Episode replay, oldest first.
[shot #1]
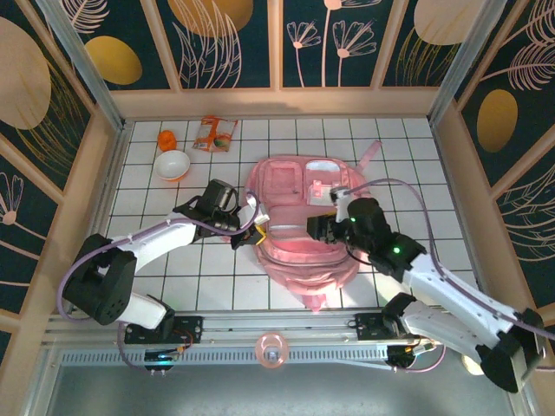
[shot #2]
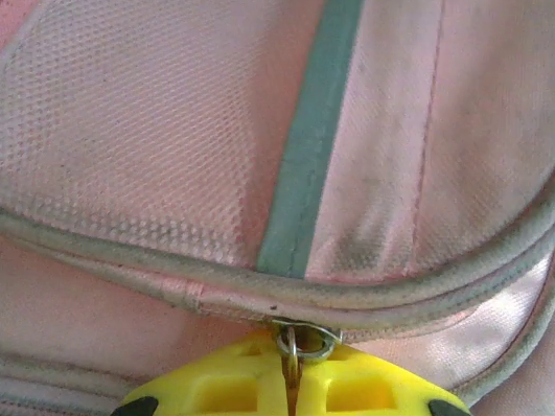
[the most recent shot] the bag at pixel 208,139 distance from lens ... 10 cm.
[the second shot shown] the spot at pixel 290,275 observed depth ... 8 cm.
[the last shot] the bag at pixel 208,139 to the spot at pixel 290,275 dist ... 4 cm.
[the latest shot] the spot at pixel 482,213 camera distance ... 9 cm.
